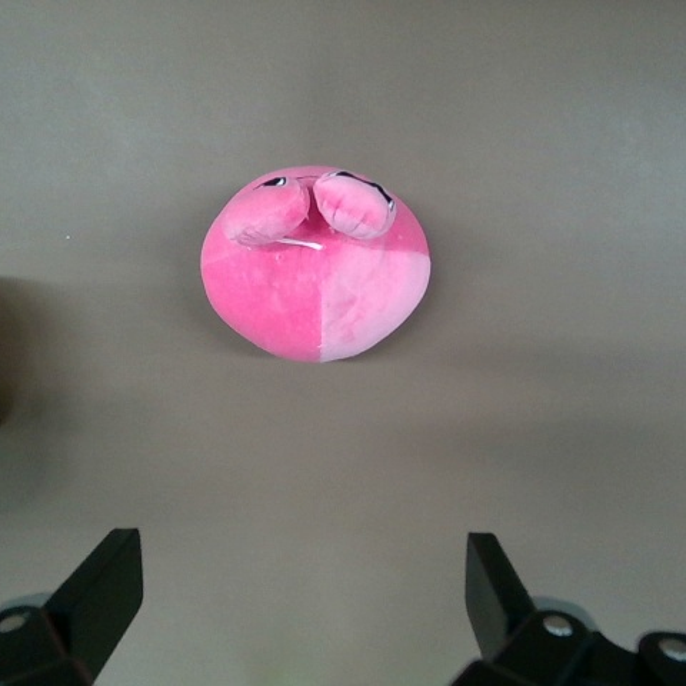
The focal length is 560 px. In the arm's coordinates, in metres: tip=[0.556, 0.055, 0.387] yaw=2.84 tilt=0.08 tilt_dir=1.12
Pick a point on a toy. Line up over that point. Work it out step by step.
Toy: pixel (316, 265)
Spot straight below the gripper: (333, 354)
Error right in the picture: about -0.011 m
Error up in the picture: about 0.071 m
Picture right, in the arm's axes = (cos(yaw), sin(yaw)) = (cos(2.84), sin(2.84)) = (-0.955, 0.297)
Picture up, in the arm's axes = (-sin(yaw), cos(yaw)) = (-0.297, -0.955)
Move = error right * picture right + error up * picture up = -0.011 * (-0.955, 0.297) + 0.071 * (-0.297, -0.955) = (-0.011, -0.071) m
Target = tip + move = (0.556, 0.055) + (-0.011, -0.071) = (0.545, -0.016) m
Distance to move = sqrt((-0.011)^2 + (-0.071)^2) = 0.072 m
Already lined up (within 0.02 m)? 0.072 >= 0.02, so no
